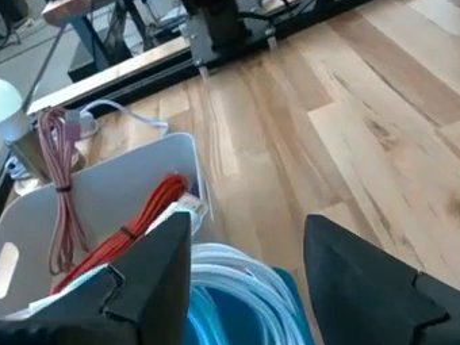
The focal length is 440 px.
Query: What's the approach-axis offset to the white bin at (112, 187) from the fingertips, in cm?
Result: Looks like 28.7 centimetres.
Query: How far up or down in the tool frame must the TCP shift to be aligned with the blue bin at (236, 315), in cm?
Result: The TCP, moving up or down in the gripper frame to center on the blue bin at (236, 315), needs to go 12.4 centimetres down.
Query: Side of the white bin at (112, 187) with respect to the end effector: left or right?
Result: Left, I think.
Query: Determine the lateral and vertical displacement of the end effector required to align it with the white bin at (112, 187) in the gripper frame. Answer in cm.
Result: The gripper should go 10.7 centimetres left and 10.6 centimetres down.
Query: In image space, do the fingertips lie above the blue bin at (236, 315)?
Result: Yes.
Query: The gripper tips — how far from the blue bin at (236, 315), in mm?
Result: Approximately 176 millimetres.
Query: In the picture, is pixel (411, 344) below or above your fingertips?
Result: In the picture, pixel (411, 344) is below the fingertips.
